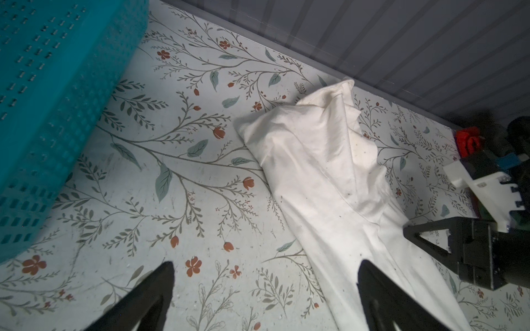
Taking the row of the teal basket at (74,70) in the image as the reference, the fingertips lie below it.
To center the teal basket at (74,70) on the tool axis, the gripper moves 11.6 centimeters left and 8.5 centimeters up.
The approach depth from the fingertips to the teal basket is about 6.7 centimeters.
